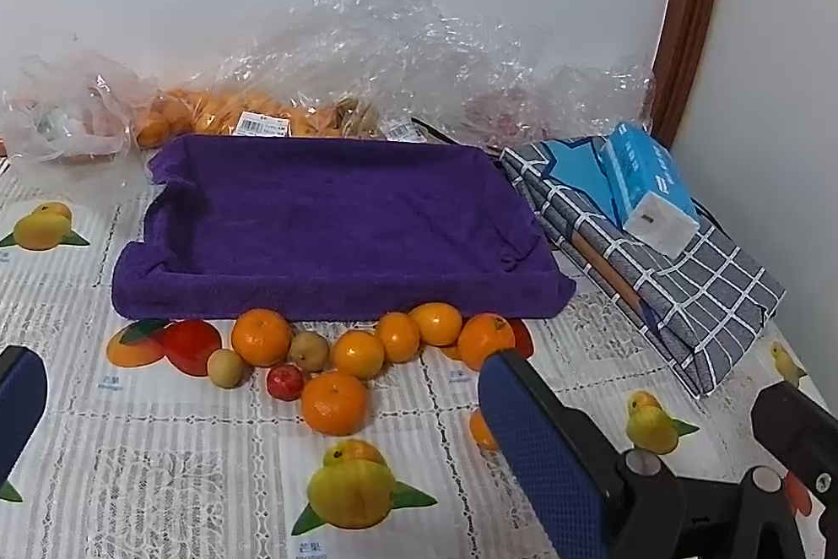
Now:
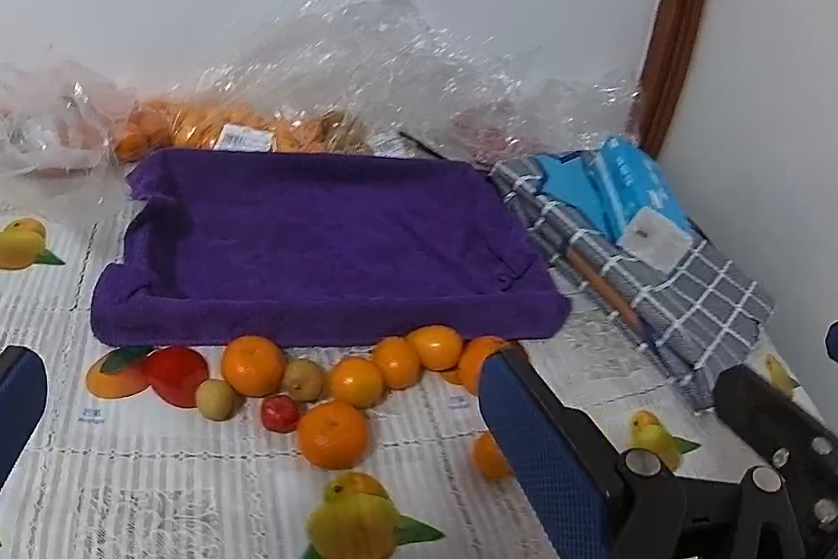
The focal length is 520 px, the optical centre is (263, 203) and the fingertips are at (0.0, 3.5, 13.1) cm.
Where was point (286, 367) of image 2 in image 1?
[293, 339]
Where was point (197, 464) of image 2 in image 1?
[207, 427]
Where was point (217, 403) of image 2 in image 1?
[227, 372]
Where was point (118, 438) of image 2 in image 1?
[134, 403]
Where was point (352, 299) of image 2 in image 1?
[359, 276]
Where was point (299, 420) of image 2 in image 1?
[303, 388]
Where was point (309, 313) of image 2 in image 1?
[317, 289]
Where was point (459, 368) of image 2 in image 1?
[459, 344]
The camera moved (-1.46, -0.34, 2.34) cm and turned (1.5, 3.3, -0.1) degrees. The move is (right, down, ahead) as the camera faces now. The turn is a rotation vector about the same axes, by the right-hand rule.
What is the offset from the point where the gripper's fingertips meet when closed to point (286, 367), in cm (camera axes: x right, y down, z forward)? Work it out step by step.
Same point in image 1: (293, 339)
Lens distortion: small
Corrected for the turn = (293, 339) rotated by (-1.5, -3.3, 0.1) degrees = (263, 353)
Disparity in x = 263 - 286 = -23 px
Pixels from centre = 263 - 263 = 0 px
Depth = (focal length * move right - pixels from centre * move ahead) / disparity = (520 * (-1.46) - 0 * 2.34) / (-23) = (-759.2 - 0) / (-23) = -759.2 / (-23) = 33.0 cm
Right of the camera: about 1.5 cm
Down from the camera: about 10.8 cm
Offset = (right, down, depth) - fingertips = (1.5, 10.8, 33.0) - (0.0, 3.5, 13.1) = (1.5, 7.3, 19.9) cm
Is that point where the fingertips would close? no
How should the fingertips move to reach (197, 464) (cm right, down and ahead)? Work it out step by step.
Same point in image 1: (207, 427)
Lens distortion: too large to triangulate
Depth: about 27.6 cm
Right of the camera: about -3.9 cm
Down from the camera: about 15.3 cm
Offset = (right, down, depth) - fingertips = (-3.9, 15.3, 27.6) - (0.0, 3.5, 13.1) = (-3.9, 11.8, 14.5) cm
Is that point where the fingertips would close? no
